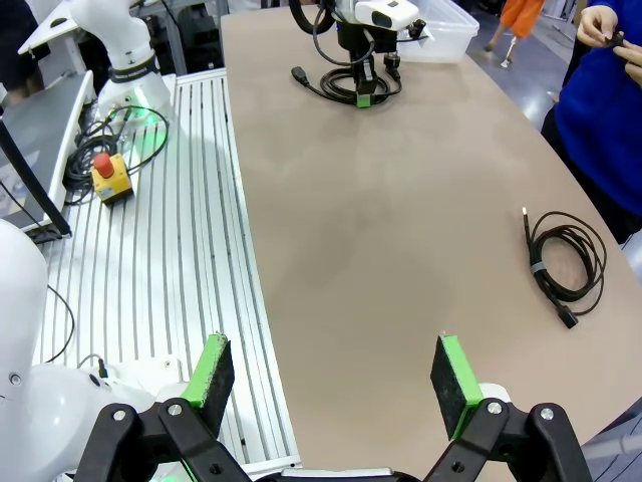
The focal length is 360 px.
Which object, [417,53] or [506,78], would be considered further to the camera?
[506,78]

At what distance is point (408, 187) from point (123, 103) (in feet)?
2.37

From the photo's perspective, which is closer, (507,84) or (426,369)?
(426,369)

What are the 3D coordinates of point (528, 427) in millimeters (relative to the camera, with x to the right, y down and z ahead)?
(63, 55, 89)

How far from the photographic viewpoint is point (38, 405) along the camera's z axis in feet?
0.71

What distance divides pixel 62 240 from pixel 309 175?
0.55m

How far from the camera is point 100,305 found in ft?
1.84

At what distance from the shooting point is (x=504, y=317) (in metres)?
0.42

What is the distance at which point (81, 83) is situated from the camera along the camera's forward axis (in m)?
0.84

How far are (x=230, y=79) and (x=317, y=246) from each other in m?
0.44

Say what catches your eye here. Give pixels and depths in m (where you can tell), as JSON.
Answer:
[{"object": "red stop button", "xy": [108, 174], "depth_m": 0.635}, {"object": "cable", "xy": [564, 263]}]

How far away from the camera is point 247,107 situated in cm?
61.9

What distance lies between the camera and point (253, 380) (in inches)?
20.19

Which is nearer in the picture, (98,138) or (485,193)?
(485,193)

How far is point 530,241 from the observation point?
46.6cm

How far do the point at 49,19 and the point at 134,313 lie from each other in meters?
2.23

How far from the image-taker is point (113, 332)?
0.54 m

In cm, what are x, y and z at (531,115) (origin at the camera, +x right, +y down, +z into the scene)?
(146.7, -93.3, 214.1)
